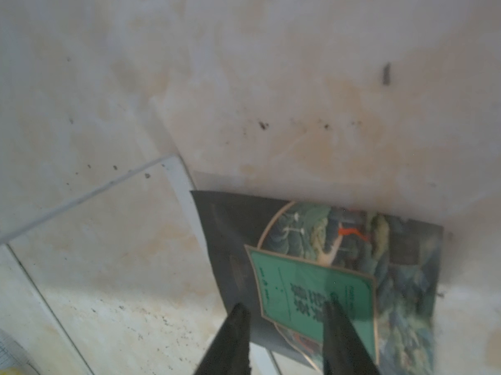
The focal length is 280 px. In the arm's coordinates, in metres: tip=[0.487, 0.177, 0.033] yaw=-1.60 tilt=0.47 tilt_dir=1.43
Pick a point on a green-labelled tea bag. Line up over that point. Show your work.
Green-labelled tea bag: pixel (348, 264)
Going straight down, the gripper lands at: (306, 278)
Error right in the picture ≈ 0.015 m
Error up in the picture ≈ 0.012 m
Picture right, in the arm's axes = (cos(yaw), sin(yaw)) = (cos(-1.60), sin(-1.60)) = (-0.029, -1.000)
Picture up, in the arm's axes = (-sin(yaw), cos(yaw)) = (1.000, -0.029)
Move = error right · picture right + error up · picture up = 0.015 · (-0.029, -1.000) + 0.012 · (1.000, -0.029) = (0.012, -0.015) m
Target = tip + move = (0.487, 0.177) + (0.012, -0.015) = (0.499, 0.162) m
Distance to move = √(0.012² + (-0.015)²) = 0.019 m
Already lined up (within 0.02 m)? 0.019 < 0.02, so yes
